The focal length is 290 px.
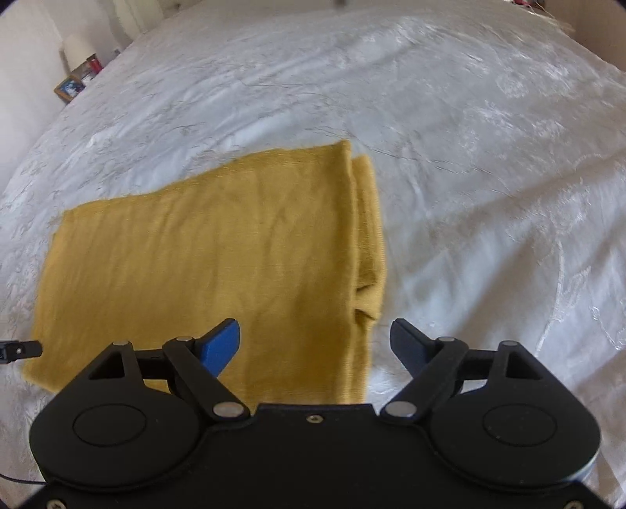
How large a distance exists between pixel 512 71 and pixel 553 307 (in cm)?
36.3

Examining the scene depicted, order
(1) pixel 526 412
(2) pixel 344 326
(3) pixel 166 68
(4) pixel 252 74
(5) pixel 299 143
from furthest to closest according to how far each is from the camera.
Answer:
(3) pixel 166 68
(4) pixel 252 74
(5) pixel 299 143
(2) pixel 344 326
(1) pixel 526 412

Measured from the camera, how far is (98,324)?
20.9cm

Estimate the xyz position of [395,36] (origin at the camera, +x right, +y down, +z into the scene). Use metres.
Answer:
(0.141, -0.400, 0.395)

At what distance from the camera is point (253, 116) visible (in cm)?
31.0

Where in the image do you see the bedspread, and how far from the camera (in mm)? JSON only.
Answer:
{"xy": [469, 176], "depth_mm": 210}

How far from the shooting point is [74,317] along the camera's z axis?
0.22 m

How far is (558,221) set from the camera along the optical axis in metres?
0.17

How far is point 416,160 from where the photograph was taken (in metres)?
0.23

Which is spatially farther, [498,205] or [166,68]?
[166,68]

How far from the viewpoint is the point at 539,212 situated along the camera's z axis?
0.574 feet

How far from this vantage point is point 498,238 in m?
0.18

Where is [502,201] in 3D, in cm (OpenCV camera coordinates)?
(14.5, -4.5, 19.1)

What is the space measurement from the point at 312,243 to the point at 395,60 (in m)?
0.33

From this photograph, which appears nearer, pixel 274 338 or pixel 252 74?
pixel 274 338

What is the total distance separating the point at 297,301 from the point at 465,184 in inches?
6.30

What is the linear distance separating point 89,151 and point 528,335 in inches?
26.81

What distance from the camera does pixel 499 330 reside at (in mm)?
150

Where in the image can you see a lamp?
(78,49)
